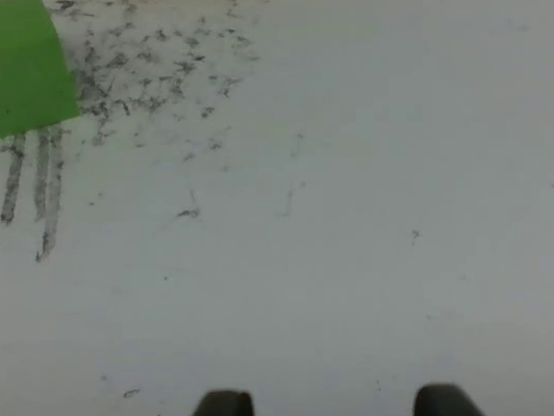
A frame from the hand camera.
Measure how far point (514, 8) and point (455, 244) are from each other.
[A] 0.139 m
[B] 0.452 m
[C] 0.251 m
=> A
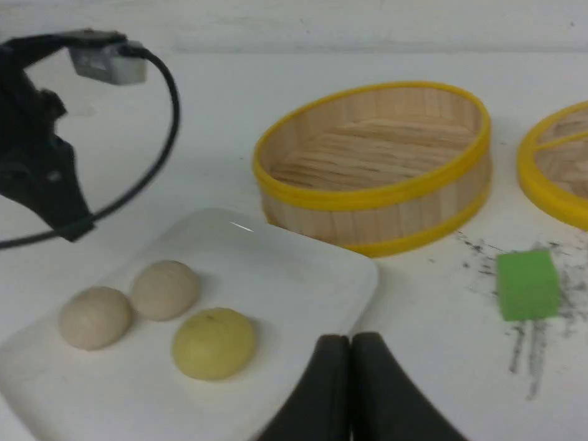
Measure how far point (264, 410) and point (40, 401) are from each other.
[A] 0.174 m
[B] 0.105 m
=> A
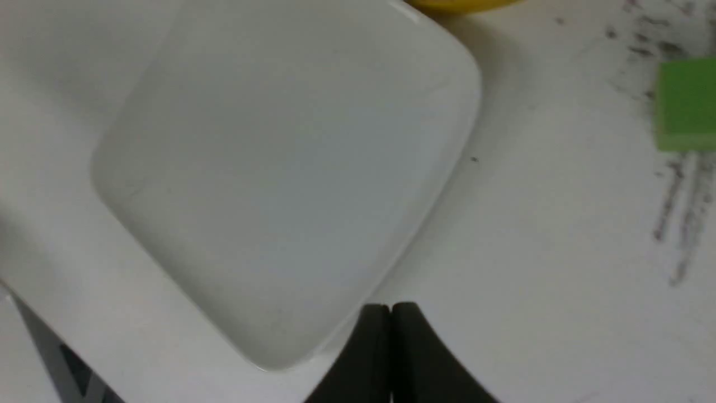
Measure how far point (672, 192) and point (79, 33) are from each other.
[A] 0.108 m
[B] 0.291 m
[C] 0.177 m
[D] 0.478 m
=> D
